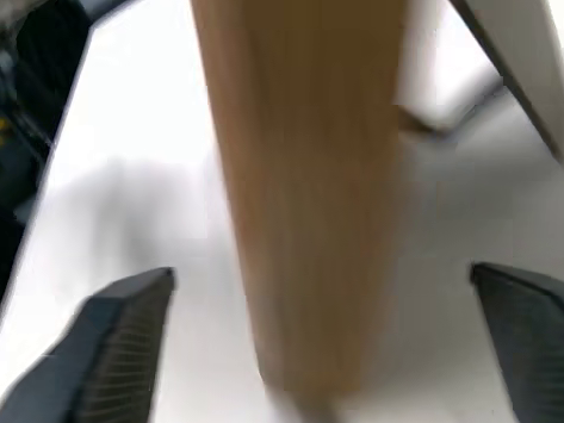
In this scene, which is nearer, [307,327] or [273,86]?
[273,86]

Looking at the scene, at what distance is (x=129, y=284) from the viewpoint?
3.30 inches

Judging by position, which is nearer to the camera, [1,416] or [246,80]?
[1,416]

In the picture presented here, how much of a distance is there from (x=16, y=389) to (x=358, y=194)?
0.06 metres

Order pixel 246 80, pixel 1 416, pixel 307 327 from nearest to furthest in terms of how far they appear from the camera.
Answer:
1. pixel 1 416
2. pixel 246 80
3. pixel 307 327

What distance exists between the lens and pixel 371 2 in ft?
0.23

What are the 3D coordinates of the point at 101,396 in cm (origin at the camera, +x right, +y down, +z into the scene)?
(-2.4, 2.5, 6.1)

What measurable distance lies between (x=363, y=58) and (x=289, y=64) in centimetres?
1.1

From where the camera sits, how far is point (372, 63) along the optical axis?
0.07 meters

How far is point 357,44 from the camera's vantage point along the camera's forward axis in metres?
0.07

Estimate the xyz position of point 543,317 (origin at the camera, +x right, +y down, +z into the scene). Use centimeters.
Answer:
(4.2, 1.7, 7.5)

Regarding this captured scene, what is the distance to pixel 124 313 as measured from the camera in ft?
0.23

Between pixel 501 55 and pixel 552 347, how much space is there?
2.76 inches

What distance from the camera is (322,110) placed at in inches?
3.02

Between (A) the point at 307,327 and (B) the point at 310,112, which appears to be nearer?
(B) the point at 310,112

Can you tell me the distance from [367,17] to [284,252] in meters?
0.04

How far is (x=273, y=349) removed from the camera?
0.374 feet

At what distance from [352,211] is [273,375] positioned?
5.2 cm

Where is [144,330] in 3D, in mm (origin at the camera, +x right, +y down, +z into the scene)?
(-23, 20, 79)

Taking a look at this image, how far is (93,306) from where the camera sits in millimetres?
73

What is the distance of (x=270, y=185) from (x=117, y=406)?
44 millimetres

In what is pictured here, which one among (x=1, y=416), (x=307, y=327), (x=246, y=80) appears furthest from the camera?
(x=307, y=327)

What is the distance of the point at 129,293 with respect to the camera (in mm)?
77
